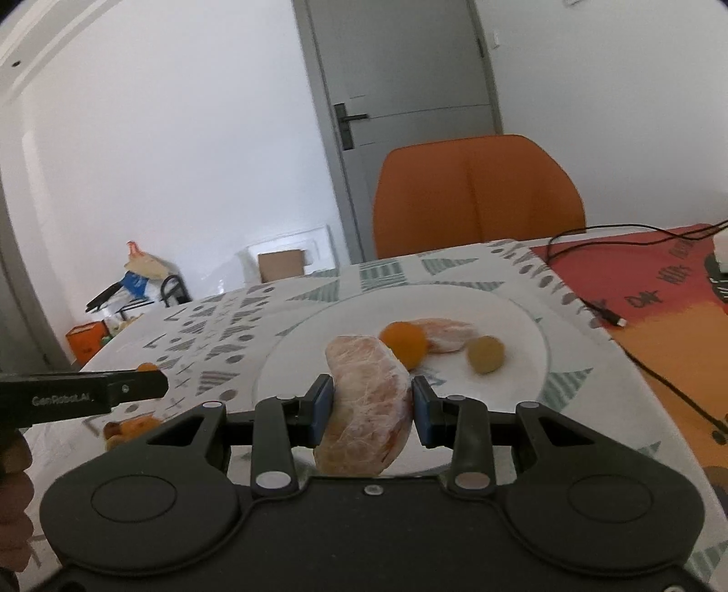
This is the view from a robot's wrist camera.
Q: Length of the straight line joining pixel x=556, y=375 and pixel x=264, y=418?
[A] 47.1 cm
[B] 220.3 cm
[C] 101.9 cm
[D] 21.8 cm
A: [D] 21.8 cm
Q: Ranking pixel x=504, y=124 and pixel x=556, y=375 by distance from the camera, which comes out farther?
[A] pixel x=556, y=375
[B] pixel x=504, y=124
A: [B] pixel x=504, y=124
Q: Tell me whether pixel x=235, y=91 is closer to the camera than pixel x=264, y=418.
[A] Yes
[B] No
A: [B] No
Q: Does pixel x=577, y=349 or pixel x=123, y=214 sit farther from the camera?
[A] pixel x=123, y=214
[B] pixel x=577, y=349
A: [A] pixel x=123, y=214
Q: Under 56 cm from the camera, pixel x=356, y=320?
[A] Yes
[B] No
A: [A] Yes
